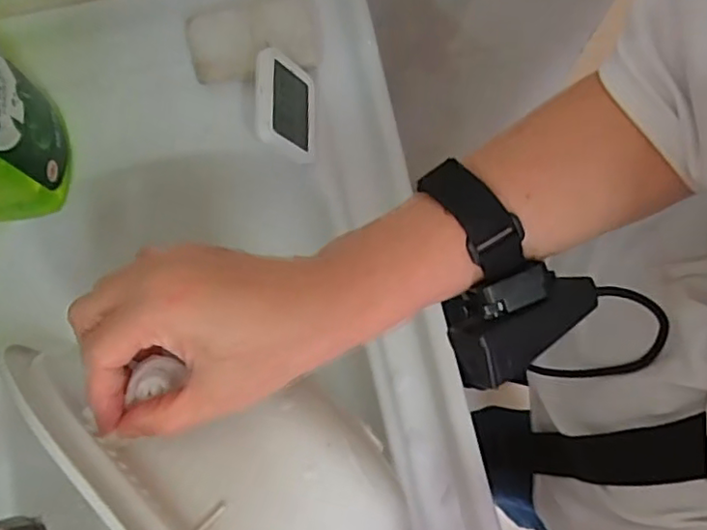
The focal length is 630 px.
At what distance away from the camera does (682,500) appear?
0.330 m

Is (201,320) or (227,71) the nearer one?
(201,320)

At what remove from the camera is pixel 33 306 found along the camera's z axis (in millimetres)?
533

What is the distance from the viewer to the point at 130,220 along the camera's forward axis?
1.811ft

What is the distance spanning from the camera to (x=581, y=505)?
41.1 centimetres

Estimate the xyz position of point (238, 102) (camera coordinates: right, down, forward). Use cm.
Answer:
(-9.9, -14.0, 53.5)

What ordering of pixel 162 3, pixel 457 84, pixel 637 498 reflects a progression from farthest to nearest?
pixel 457 84 → pixel 162 3 → pixel 637 498

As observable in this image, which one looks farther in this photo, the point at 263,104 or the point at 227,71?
the point at 227,71

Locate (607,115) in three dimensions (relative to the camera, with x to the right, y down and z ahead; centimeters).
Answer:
(11.8, -6.9, 28.9)

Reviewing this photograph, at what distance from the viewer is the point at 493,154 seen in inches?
11.67

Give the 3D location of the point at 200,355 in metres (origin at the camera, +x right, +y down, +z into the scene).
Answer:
(-0.065, 0.038, 0.267)

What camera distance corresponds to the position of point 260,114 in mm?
478

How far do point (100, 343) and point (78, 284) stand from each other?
318 mm

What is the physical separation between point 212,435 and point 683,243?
0.284 meters

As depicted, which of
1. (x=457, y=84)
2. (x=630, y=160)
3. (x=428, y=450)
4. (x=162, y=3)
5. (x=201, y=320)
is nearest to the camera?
(x=201, y=320)

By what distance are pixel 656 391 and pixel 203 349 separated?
241mm

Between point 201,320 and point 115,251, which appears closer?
point 201,320

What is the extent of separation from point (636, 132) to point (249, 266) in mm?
187

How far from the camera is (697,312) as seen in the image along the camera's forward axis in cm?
32.7

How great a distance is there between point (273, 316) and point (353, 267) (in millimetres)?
43

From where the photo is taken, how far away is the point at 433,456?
46.9cm

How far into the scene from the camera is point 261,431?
0.998 ft
